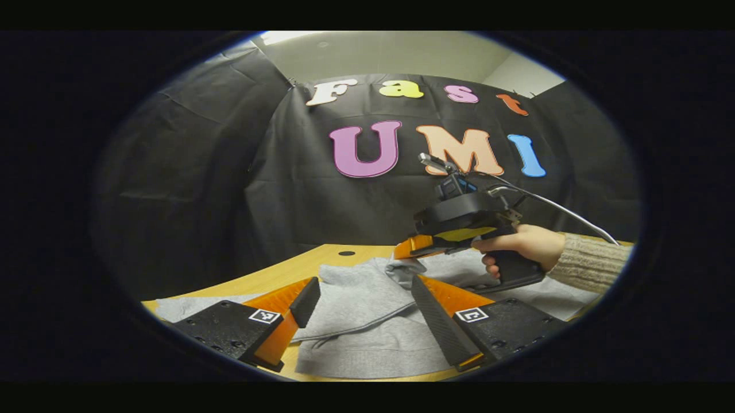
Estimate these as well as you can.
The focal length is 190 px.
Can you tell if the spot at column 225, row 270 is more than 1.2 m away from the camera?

no

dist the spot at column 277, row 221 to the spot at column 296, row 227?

0.089 m

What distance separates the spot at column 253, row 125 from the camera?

0.639 m

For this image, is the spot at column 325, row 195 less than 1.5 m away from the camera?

yes

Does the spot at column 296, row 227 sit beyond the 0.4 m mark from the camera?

yes

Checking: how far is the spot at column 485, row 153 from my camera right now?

0.633 m

